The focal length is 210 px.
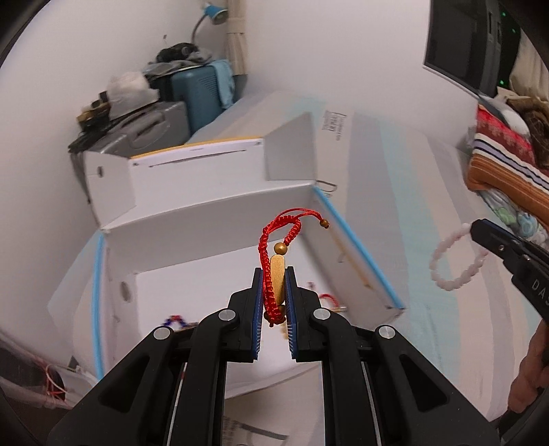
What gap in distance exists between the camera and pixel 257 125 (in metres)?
0.760

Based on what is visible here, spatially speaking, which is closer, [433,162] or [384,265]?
[384,265]

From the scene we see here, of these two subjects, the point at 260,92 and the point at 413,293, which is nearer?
the point at 413,293

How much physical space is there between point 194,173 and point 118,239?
0.264m

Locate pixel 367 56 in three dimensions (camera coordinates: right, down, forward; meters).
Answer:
(0.479, -0.865, 0.733)

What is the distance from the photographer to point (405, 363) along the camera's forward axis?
4.9 cm

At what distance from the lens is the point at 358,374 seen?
0.152 ft

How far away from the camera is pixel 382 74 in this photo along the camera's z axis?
0.777 meters

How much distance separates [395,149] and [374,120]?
266 mm

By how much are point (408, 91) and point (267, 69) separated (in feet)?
2.570

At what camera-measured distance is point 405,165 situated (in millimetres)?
681

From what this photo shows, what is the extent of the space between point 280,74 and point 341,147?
0.616 metres

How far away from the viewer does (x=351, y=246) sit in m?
0.265

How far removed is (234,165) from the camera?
499mm

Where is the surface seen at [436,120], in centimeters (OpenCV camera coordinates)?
(92.5, -59.4, 81.0)

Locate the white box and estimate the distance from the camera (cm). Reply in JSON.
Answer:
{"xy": [220, 261], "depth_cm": 35.4}

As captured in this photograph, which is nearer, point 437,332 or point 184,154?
point 437,332

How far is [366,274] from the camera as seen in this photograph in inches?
9.71
